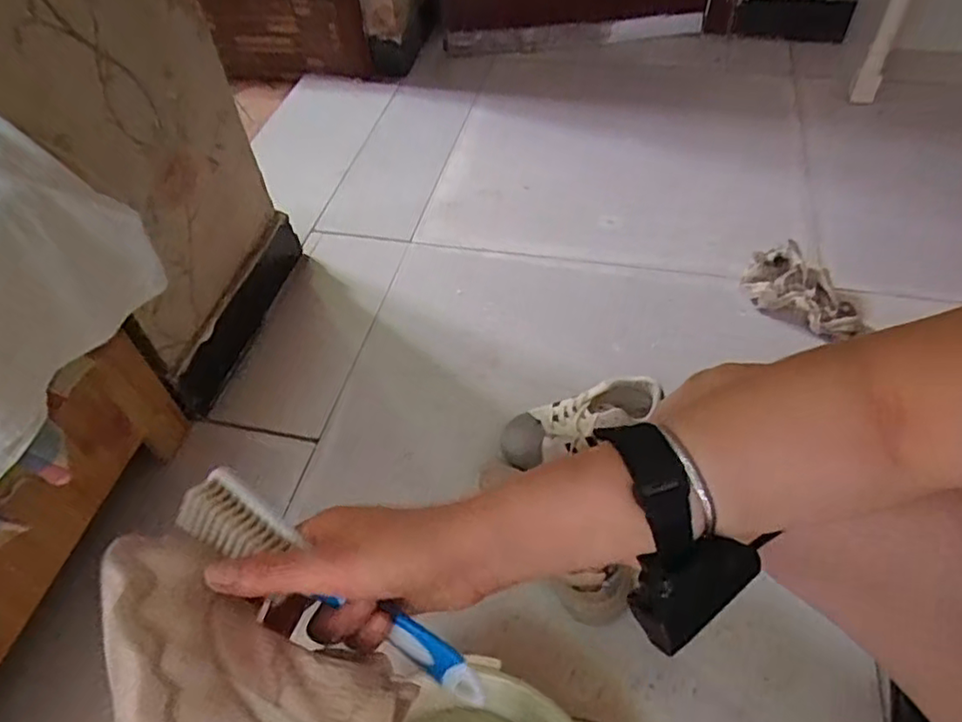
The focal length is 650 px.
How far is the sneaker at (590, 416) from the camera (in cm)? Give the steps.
Edge pixels: (500, 451), (662, 388)
True span across the view ≈ 25.9 cm
Span in the image = sqrt((662 - 500)^2 + (451 - 388)^2) = 174 px
Depth = focal length * true span / span in the image = 650 * 25.9 / 174 = 96.8 cm
